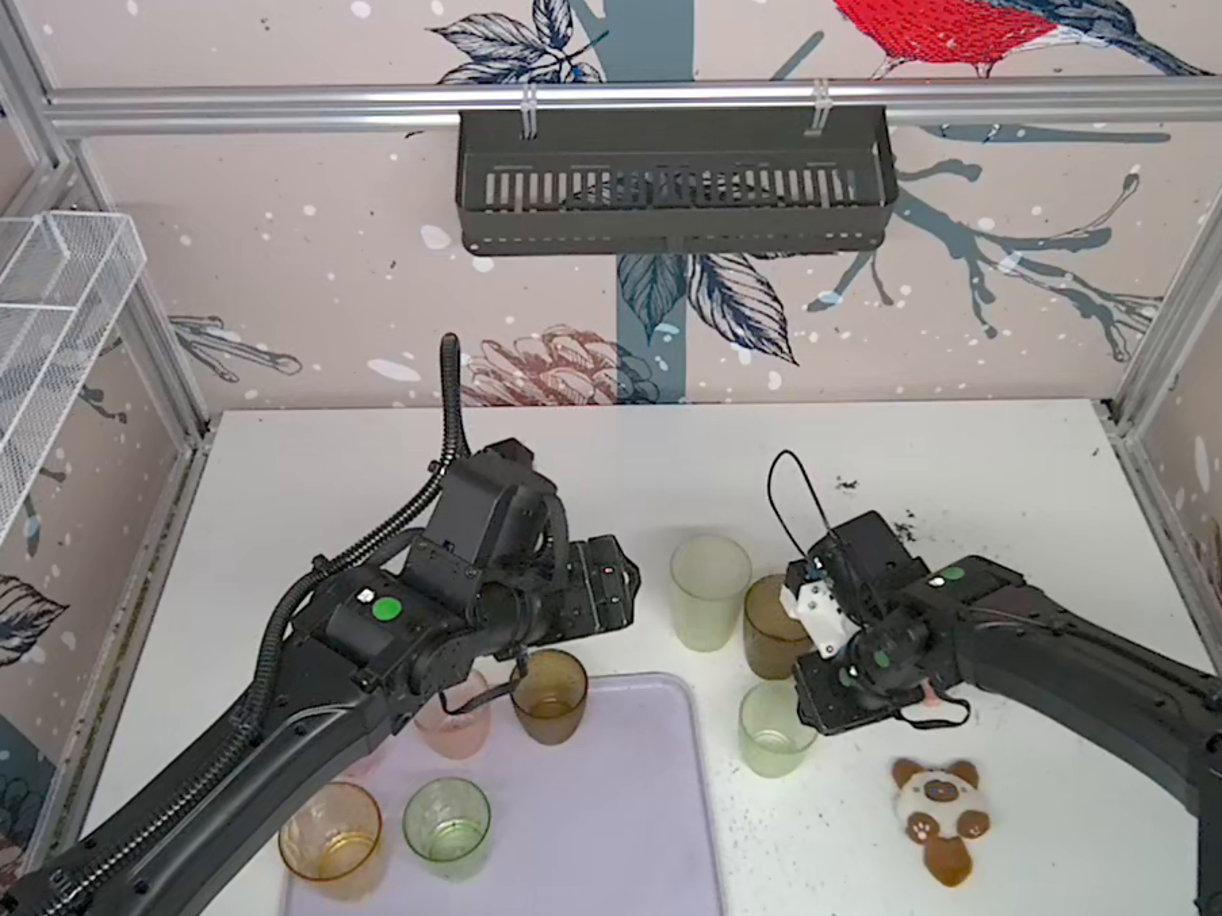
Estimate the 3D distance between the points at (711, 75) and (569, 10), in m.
0.149
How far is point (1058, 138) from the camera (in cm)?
99.4
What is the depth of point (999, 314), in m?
1.168
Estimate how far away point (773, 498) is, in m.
0.837
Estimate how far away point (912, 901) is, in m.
0.858
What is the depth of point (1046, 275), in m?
1.128
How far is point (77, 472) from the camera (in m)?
1.035
